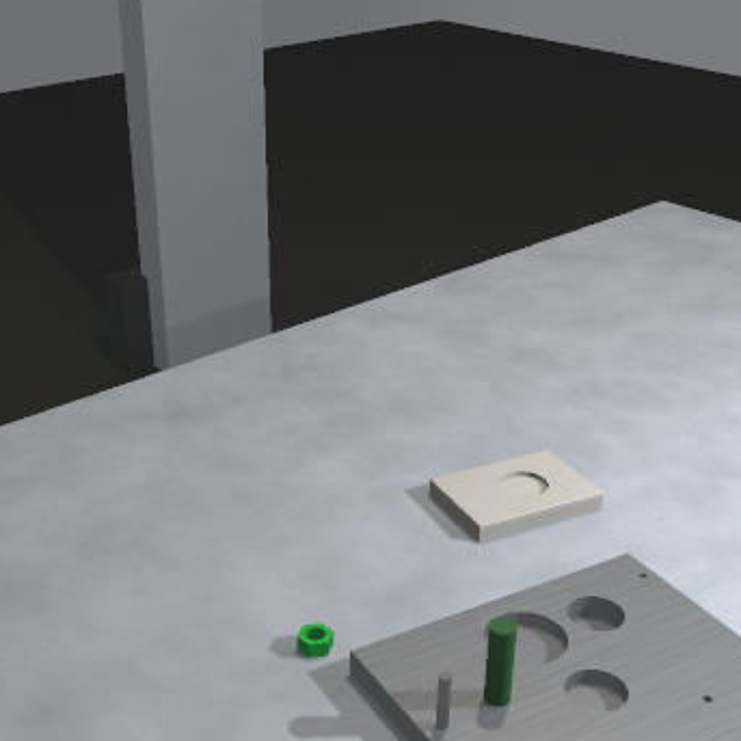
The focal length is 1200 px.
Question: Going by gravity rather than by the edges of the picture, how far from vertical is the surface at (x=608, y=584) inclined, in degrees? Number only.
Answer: 90

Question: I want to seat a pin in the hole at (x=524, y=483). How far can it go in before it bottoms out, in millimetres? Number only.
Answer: 4

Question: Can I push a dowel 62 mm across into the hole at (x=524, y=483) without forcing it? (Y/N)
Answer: N

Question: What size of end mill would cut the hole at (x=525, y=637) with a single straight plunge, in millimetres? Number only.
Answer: 49

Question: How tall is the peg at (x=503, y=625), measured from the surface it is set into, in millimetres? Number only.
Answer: 49

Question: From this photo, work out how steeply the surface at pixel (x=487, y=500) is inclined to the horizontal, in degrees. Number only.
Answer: 0

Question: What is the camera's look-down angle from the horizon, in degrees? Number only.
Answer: 26

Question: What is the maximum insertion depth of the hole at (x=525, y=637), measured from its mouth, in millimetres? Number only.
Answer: 9

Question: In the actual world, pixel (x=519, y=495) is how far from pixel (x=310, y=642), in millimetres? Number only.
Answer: 214

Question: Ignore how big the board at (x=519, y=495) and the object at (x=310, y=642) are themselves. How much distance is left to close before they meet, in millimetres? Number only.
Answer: 146

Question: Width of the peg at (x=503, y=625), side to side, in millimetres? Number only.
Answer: 15

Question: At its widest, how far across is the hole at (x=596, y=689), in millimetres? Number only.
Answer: 35

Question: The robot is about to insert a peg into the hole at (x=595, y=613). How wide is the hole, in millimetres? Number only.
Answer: 34

